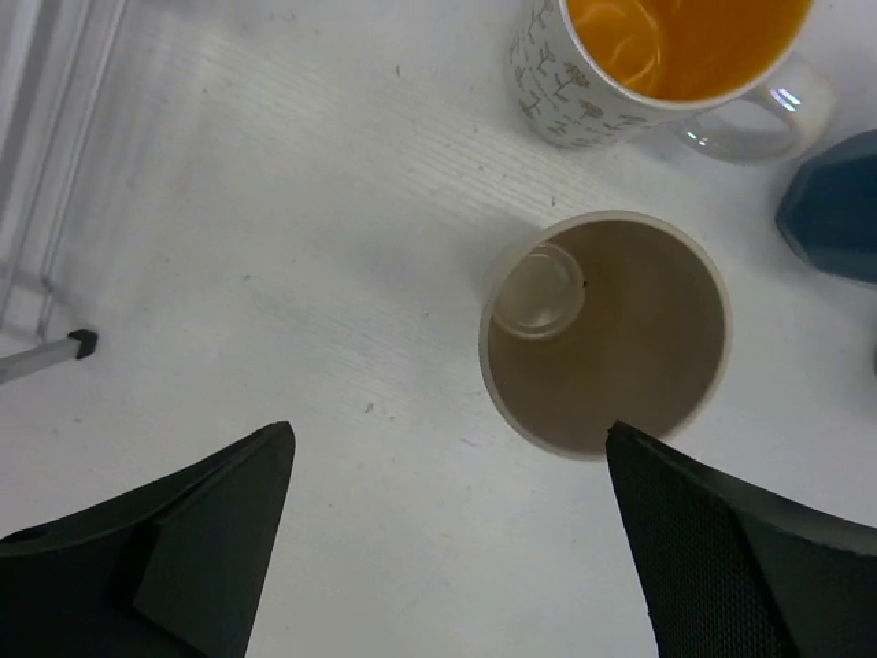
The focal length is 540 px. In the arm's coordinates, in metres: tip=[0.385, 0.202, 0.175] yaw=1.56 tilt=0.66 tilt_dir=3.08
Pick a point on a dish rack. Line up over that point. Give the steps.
Dish rack: at (56, 44)
Spot straight below the gripper: (435, 309)
Offset right in the image ≈ -0.176 m
Offset up in the image ≈ 0.129 m
Image right, in the arm's axes = (cos(yaw), sin(yaw)) = (cos(1.56), sin(1.56)) = (0.011, 1.000)
Image up, in the arm's axes = (-sin(yaw), cos(yaw)) = (-1.000, 0.011)
Move = offset right × image right + offset up × image up = -0.176 × (0.011, 1.000) + 0.129 × (-1.000, 0.011) = (-0.131, -0.175) m
New position = tip + move = (0.385, 0.202) + (-0.131, -0.175) = (0.254, 0.027) m
Length of the move = √((-0.131)² + (-0.175)²) = 0.219 m
Lined up to begin with (within 0.02 m)? 0.219 ≥ 0.02, so no
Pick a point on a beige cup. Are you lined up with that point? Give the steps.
Beige cup: at (607, 315)
Spot straight below the gripper: (435, 309)
Offset right in the image ≈ 0.078 m
Offset up in the image ≈ 0.006 m
Image right, in the arm's axes = (cos(yaw), sin(yaw)) = (cos(1.56), sin(1.56)) = (0.011, 1.000)
Image up, in the arm's axes = (-sin(yaw), cos(yaw)) = (-1.000, 0.011)
Move = offset right × image right + offset up × image up = 0.078 × (0.011, 1.000) + 0.006 × (-1.000, 0.011) = (-0.005, 0.078) m
New position = tip + move = (0.385, 0.202) + (-0.005, 0.078) = (0.380, 0.280) m
Length of the move = √((-0.005)² + 0.078²) = 0.078 m
Lined up (within 0.02 m)? 0.078 ≥ 0.02, so no
